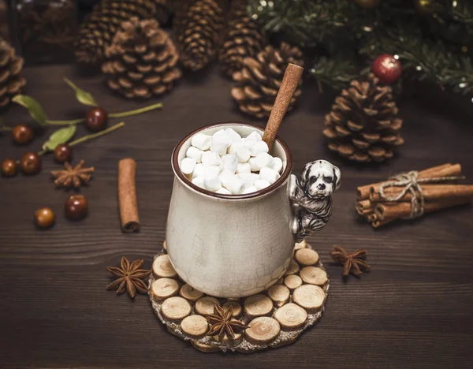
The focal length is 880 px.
Between the pile of marshmallows near (x=230, y=162) and point (x=333, y=32), which is further from where the shot was taken?

Point (x=333, y=32).

Of the white ceramic mug near (x=235, y=227) and the pine cone near (x=364, y=122), which has the smaller depth?

The white ceramic mug.

Depth of point (x=251, y=78) from the viewer in mm? No need to be exact. Spell it out.

Eight hundred twelve millimetres.

How long would a straight line from the cinnamon stick bundle near (x=406, y=202) to point (x=257, y=65) be in mm? No need to be exact. Spell it out.

One hundred ninety-nine millimetres.

So how far away from us is the cinnamon stick bundle near (x=406, y=202) in this picture in mm? No need to be exact. Spell it out.

Seven hundred thirteen millimetres.

Depth of the wooden log slice coaster near (x=251, y=311) from the viewer in mm? No need to be exact. Spell it out.

Six hundred fifteen millimetres.

